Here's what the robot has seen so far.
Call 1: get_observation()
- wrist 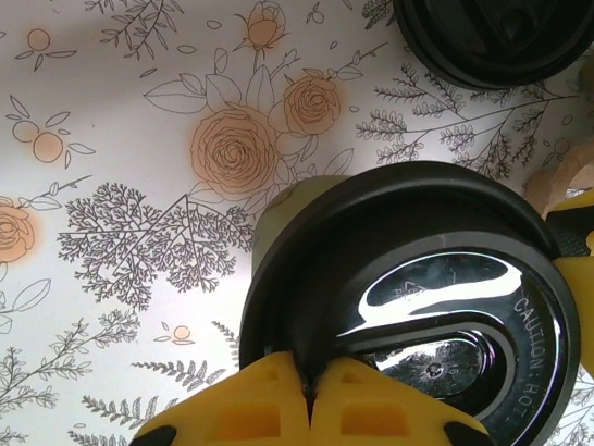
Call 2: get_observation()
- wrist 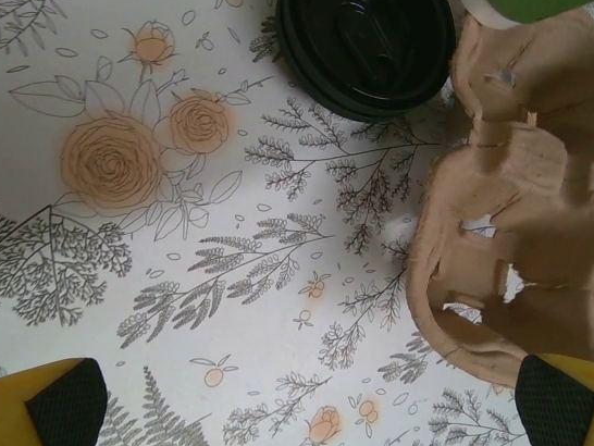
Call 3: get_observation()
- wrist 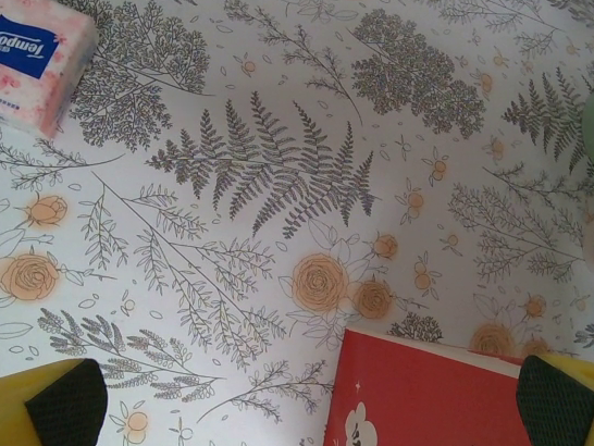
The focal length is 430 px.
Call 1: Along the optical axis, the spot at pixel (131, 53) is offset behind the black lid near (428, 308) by 3.3in.
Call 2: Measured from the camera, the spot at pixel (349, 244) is 8.9in away.
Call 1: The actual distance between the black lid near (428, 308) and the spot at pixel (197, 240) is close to 5.2in.
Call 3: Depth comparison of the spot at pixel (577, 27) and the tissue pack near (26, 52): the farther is the spot at pixel (577, 27).
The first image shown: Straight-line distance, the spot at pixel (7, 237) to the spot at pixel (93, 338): 2.3in.
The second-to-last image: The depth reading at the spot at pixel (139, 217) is 7.2in.
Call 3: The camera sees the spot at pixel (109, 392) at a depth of 9.7in.
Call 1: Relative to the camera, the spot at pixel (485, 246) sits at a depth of 3.3in.
